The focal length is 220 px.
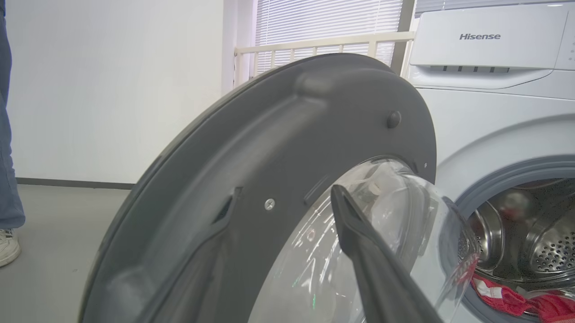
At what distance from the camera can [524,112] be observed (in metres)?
0.307

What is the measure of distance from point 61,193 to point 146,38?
90.5 cm

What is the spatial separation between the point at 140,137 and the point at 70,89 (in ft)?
1.255

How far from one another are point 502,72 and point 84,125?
1603mm

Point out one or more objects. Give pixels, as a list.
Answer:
- white railing (323, 45)

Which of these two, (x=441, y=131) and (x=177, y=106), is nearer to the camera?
(x=441, y=131)

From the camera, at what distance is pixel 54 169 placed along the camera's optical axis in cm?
112.1

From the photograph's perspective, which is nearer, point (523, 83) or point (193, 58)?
point (523, 83)

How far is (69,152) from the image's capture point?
3.670 ft

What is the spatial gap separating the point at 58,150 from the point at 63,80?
361 mm

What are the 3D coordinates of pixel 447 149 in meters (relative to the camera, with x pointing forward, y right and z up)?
(0.365, 0.269, 0.038)

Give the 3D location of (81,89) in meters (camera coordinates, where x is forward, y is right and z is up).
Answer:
(1.044, -1.038, 0.411)

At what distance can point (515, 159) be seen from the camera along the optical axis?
0.328 meters

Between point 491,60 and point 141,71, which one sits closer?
point 491,60

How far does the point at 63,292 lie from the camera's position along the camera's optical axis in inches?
22.49

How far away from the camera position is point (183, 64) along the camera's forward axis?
1.129 metres

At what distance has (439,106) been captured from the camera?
1.193 feet

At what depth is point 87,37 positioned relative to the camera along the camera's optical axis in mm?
980
